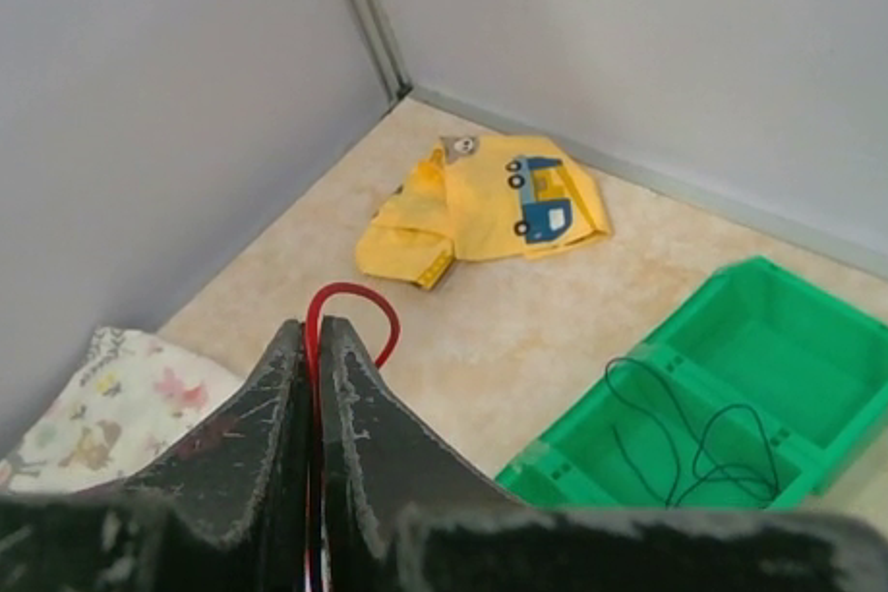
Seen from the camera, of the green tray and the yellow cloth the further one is the yellow cloth.
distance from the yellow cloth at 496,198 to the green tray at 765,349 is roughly 29.9 cm
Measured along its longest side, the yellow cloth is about 24.1 cm.
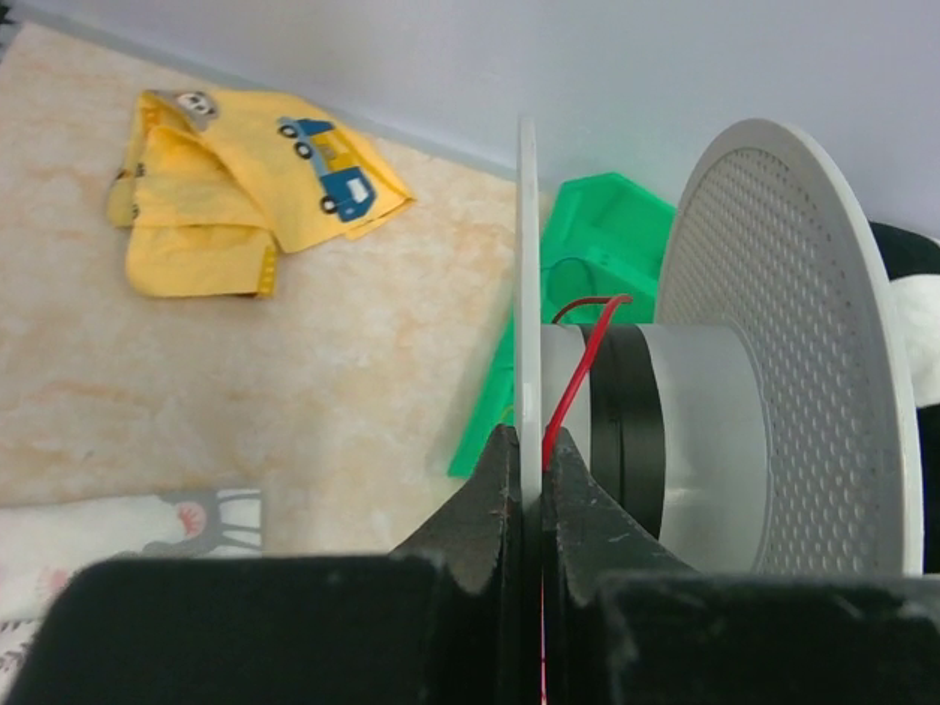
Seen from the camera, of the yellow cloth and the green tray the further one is the green tray.
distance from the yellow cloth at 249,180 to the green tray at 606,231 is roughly 37.4 cm
